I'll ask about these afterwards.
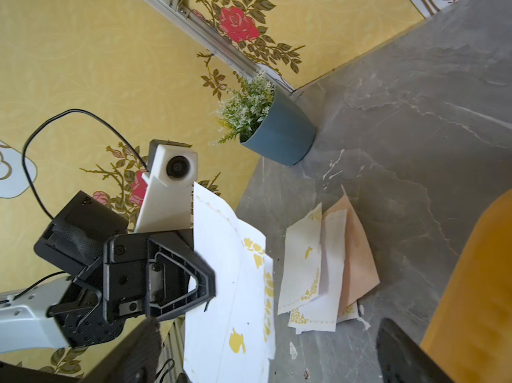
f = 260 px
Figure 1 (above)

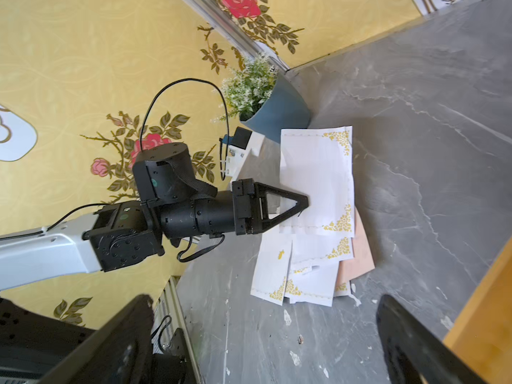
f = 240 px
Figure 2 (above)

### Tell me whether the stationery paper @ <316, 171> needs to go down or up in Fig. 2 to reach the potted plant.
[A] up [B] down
[A] up

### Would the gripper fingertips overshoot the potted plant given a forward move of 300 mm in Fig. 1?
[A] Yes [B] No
[B] No

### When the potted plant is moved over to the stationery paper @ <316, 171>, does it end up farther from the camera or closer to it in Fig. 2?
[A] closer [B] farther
[A] closer

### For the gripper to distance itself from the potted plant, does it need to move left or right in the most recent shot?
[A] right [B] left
[B] left

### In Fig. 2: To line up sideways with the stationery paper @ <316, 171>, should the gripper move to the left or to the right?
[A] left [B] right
[B] right

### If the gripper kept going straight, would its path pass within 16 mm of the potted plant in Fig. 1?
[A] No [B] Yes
[A] No

